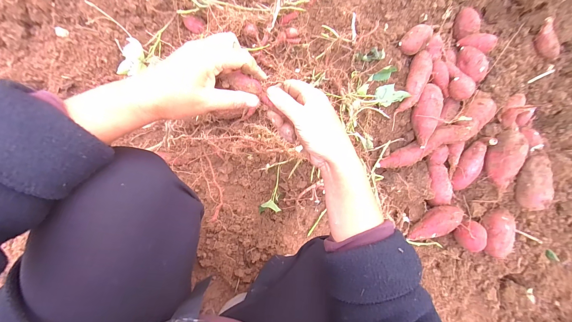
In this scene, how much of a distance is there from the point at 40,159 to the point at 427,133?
2.450ft

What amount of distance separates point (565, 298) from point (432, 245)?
0.54 m

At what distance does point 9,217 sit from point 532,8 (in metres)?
1.20

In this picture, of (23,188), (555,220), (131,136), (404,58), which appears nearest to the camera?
(23,188)

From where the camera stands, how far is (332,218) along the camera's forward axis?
309 millimetres

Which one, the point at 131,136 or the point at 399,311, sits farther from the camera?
the point at 131,136

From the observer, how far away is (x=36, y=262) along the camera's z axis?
244mm

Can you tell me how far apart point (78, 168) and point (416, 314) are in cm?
36.3

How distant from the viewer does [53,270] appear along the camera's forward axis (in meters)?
0.24

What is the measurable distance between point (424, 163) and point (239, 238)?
582 millimetres

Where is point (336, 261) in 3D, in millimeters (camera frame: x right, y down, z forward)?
(60, 120, 289)

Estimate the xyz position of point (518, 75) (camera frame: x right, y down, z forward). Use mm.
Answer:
(725, -266, 754)

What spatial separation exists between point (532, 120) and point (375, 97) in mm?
562

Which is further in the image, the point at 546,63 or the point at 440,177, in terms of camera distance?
the point at 546,63

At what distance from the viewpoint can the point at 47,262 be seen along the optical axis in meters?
0.24

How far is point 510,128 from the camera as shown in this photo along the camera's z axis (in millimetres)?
679

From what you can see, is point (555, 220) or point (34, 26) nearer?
point (34, 26)

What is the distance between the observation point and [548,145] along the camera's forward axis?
0.74m

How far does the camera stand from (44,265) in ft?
0.79

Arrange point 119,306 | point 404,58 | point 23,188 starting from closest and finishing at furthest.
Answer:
point 23,188 → point 119,306 → point 404,58

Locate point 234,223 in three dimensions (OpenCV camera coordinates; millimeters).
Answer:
(-133, 159, 619)

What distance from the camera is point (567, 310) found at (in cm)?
79.8

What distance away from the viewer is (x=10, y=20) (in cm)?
62.0
